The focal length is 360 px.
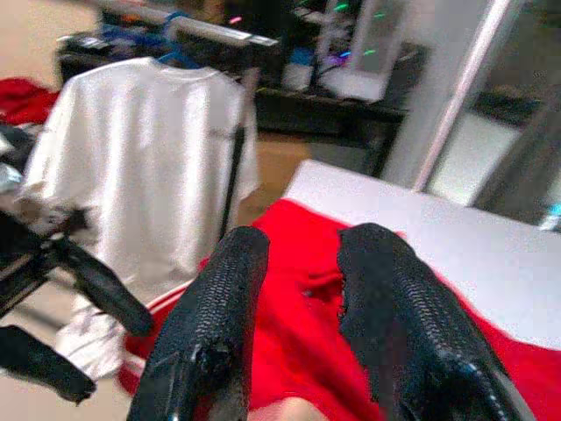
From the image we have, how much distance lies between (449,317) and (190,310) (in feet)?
0.152

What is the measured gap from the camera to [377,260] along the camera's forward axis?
0.078 meters

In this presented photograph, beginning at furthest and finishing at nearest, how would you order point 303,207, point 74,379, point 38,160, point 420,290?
point 38,160 > point 303,207 > point 74,379 > point 420,290

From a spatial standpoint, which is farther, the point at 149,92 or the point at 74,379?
the point at 149,92

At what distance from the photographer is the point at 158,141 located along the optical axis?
0.788 metres

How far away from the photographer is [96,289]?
210 mm

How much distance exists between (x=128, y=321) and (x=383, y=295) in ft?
0.574

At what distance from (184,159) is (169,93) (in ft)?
0.487

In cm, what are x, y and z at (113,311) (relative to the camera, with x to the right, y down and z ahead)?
(-9.7, 6.1, 20.5)

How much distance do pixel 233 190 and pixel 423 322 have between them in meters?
0.749

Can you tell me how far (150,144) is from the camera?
2.574ft

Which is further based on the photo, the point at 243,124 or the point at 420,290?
the point at 243,124

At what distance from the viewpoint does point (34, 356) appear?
0.175m

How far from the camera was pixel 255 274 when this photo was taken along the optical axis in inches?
3.16

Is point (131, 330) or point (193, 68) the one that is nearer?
point (131, 330)

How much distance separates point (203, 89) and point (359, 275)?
77.4 centimetres

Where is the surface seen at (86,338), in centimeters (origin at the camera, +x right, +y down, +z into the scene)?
(-50.2, 33.6, 90.7)

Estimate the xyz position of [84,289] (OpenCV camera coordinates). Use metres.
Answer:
(-0.121, 0.050, 0.216)

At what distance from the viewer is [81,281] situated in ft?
0.704

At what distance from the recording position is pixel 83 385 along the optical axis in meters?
0.177

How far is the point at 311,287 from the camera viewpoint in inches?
12.66

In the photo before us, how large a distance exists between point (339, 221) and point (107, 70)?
0.607 metres

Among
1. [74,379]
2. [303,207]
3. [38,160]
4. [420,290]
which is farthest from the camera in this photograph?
[38,160]
